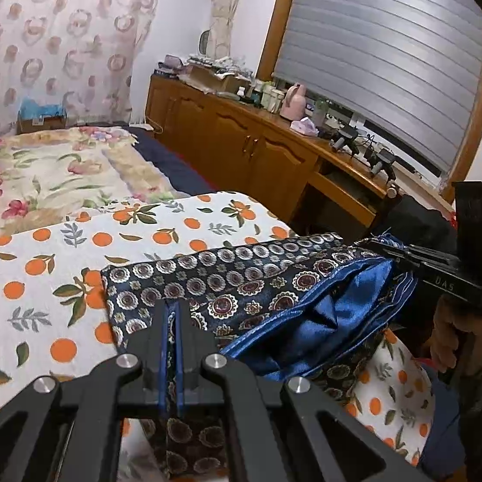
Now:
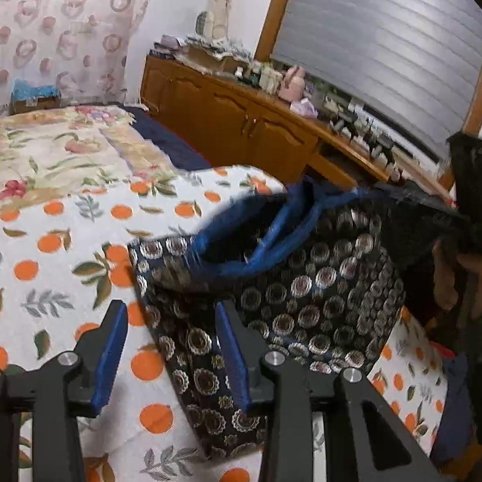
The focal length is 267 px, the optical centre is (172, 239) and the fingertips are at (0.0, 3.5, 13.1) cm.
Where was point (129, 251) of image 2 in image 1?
[101, 277]
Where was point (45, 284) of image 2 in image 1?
[29, 303]
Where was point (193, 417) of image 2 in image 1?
[145, 427]
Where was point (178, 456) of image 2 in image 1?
[131, 461]
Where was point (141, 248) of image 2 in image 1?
[111, 274]
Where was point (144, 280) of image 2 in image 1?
[111, 303]
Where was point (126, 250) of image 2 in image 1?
[100, 276]
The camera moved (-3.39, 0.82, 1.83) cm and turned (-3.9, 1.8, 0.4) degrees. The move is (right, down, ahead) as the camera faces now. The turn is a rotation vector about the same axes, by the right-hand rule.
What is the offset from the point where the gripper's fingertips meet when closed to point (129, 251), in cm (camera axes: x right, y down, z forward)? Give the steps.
Same point in image 1: (101, 277)
Lens distortion: small
Corrected for the turn = (101, 277) rotated by (3.9, -1.8, -0.4) degrees = (93, 259)
Disparity in x = 93 - 129 = -36 px
Pixels from centre = 93 - 172 = -79 px
Depth = (focal length * move right - pixels from centre * move ahead) / disparity = (267 * (-3.39) - (-79) * 1.83) / (-36) = (-905.13 - (-144.57)) / (-36) = -760.56 / (-36) = 21.1 cm
Right of the camera = (x - centre x) * depth / focal length = (129 - 172) * 21.1 / 267 = -3.4 cm
Down from the camera = (y - centre y) * depth / focal length = (251 - 239) * 21.1 / 267 = 0.9 cm
Offset = (right, down, depth) - fingertips = (-3.4, 0.9, 21.1) - (0.0, 3.5, 13.1) = (-3.4, -2.6, 8.0) cm
Would closing now pinch that exact spot? no
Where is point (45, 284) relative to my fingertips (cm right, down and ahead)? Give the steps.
Same point in image 1: (29, 303)
Lens distortion: too large to triangulate
Depth ~ 18.2 cm
Right of the camera ~ -9.5 cm
Down from the camera ~ 3.4 cm
Offset = (right, down, depth) - fingertips = (-9.5, 3.4, 18.2) - (0.0, 3.5, 13.1) = (-9.5, -0.1, 5.1) cm
Would closing now pinch that exact spot? no
